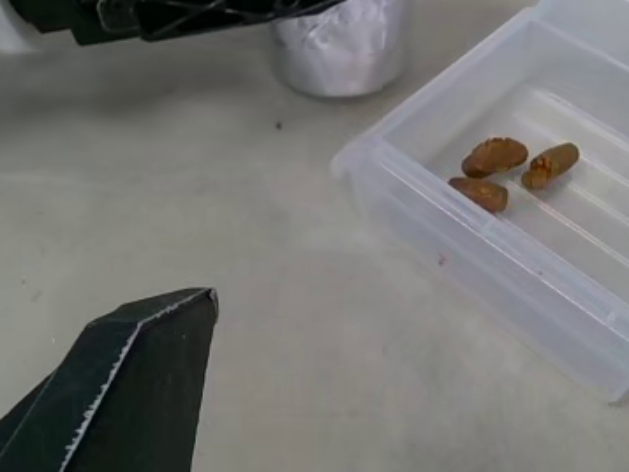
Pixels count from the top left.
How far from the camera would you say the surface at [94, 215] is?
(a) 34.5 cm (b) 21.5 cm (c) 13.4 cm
b
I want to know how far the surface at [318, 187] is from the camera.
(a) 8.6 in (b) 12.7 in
a
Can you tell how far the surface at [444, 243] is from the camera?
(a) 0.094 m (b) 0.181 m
b
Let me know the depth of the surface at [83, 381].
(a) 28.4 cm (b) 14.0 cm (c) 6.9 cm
c
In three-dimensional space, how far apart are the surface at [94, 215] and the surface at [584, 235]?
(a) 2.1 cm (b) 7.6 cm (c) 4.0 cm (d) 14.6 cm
d
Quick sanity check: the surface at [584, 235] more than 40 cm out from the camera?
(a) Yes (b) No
b
